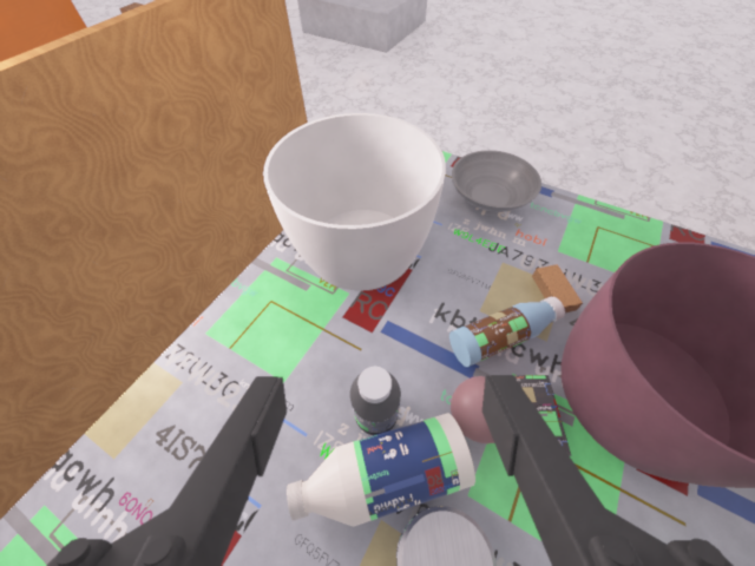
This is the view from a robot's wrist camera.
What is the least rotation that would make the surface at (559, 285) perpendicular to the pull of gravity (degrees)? ~0 deg.
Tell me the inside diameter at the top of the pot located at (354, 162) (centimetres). ~21 centimeters.
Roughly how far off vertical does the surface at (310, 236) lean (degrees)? ~2 deg.
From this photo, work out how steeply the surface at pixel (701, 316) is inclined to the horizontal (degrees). ~82 deg.
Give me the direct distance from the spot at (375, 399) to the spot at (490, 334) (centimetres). ~17 centimeters.
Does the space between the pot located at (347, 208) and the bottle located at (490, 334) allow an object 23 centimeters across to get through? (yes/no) No.
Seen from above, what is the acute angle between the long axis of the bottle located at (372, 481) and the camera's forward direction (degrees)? ~75 deg.
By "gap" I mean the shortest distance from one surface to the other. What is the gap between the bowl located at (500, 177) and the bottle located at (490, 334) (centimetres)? ~15 centimeters.
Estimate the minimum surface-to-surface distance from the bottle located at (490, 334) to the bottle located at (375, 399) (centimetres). ~9 centimeters.
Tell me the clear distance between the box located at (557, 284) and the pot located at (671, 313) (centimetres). ~2 centimeters.
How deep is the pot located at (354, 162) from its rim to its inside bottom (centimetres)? ~15 centimeters.
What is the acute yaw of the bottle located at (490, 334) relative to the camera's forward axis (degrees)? ~68 deg.
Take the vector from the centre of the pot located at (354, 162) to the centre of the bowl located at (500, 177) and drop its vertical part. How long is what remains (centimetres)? ~24 centimeters.
